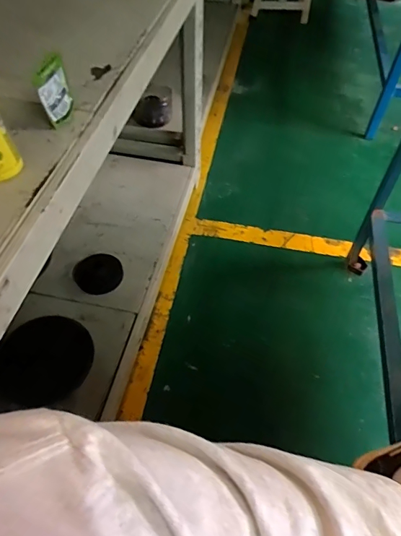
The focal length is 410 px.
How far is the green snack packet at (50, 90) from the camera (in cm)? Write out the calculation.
Edges: (44, 58), (62, 122)
Physical span ≈ 9.7 cm
Apparent span = √((62 − 44)² + (122 − 58)²) = 66 px
Distance from the camera = focal length × physical span / apparent span = 410 × 9.7 / 66 = 60.3 cm
